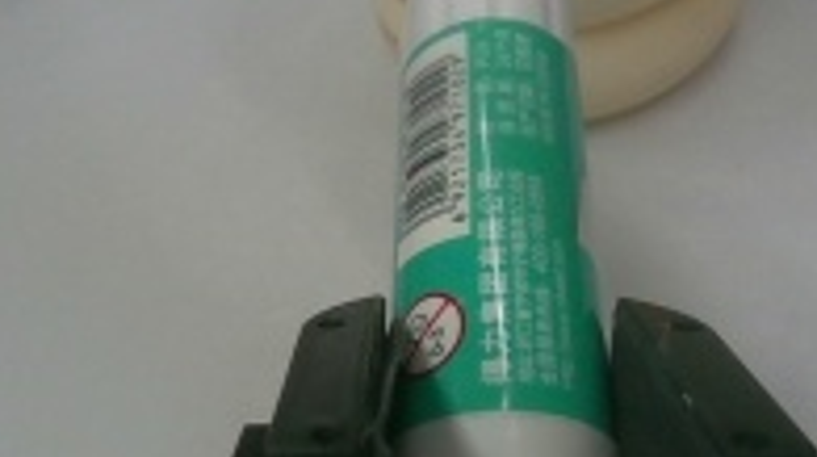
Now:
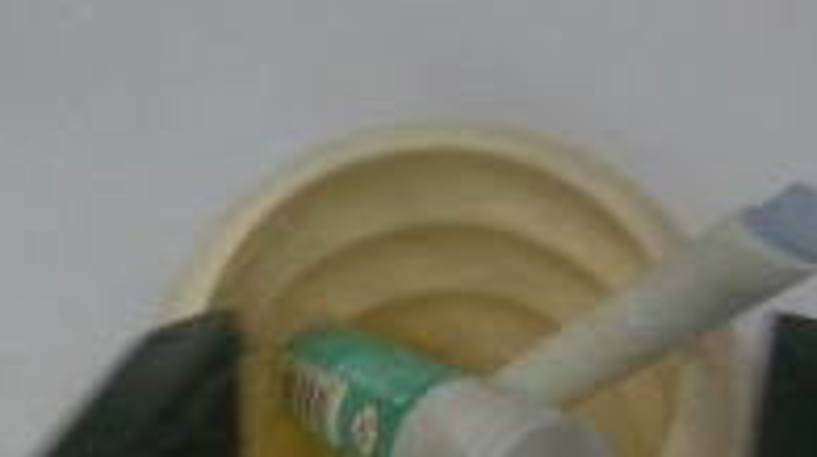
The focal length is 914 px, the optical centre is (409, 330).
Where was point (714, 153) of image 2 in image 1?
out of view
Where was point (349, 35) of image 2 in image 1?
out of view
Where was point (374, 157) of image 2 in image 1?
out of view
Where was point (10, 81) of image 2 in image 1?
out of view
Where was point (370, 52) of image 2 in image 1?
out of view
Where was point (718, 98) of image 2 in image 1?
out of view
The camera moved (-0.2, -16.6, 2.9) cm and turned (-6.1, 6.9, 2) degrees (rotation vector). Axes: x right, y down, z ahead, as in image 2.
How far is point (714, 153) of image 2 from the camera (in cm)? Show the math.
In image 1: out of view, so can't triangulate
Estimated depth ≈ 27.2 cm
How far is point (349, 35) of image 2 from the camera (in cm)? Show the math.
In image 1: out of view, so can't triangulate
Estimated depth ≈ 30.1 cm
